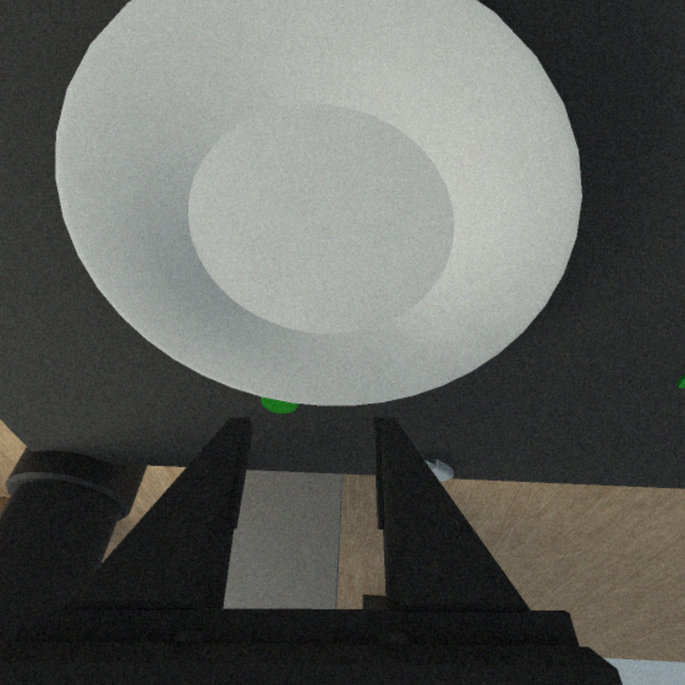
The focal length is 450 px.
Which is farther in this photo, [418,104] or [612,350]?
[612,350]

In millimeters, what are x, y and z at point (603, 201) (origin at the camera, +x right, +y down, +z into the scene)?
(98, -53, 170)

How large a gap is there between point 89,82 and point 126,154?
0.024 m

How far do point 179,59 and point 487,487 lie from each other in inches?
68.58

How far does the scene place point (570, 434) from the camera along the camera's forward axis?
28.6 centimetres

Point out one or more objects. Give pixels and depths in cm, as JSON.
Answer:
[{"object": "coin", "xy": [278, 405], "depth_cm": 27.3}, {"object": "plug", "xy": [439, 469], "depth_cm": 31.0}, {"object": "plate", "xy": [319, 188], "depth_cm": 16.7}]

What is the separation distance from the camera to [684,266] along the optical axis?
0.190 meters

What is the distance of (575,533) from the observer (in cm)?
193.3

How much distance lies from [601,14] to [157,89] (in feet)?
0.427

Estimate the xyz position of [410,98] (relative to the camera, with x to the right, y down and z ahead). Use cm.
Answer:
(2.1, -7.5, 13.9)

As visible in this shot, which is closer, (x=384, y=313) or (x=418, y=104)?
(x=418, y=104)

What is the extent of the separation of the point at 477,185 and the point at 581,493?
1.816m

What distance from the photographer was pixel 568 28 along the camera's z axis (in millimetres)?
132

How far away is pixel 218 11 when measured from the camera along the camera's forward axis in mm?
119

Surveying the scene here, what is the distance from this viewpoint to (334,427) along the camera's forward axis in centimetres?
29.2

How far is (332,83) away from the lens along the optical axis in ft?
0.454

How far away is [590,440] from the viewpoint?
0.952 feet

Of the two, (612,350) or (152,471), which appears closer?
(612,350)
